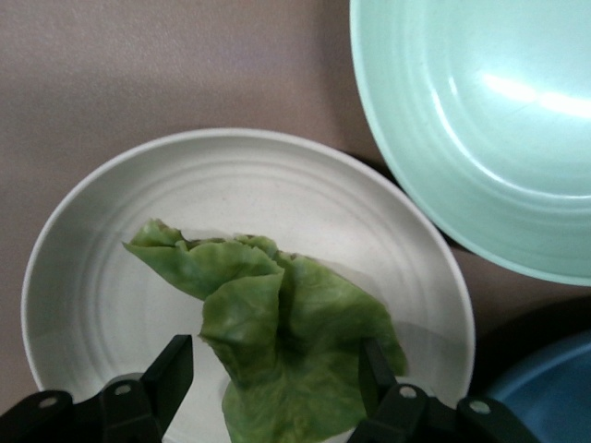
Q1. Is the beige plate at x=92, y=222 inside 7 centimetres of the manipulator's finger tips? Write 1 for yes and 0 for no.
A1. 0

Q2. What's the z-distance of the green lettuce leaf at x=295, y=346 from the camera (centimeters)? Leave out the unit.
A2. 16.1

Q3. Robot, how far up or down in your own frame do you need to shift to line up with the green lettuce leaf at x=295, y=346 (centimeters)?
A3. up: 0.8

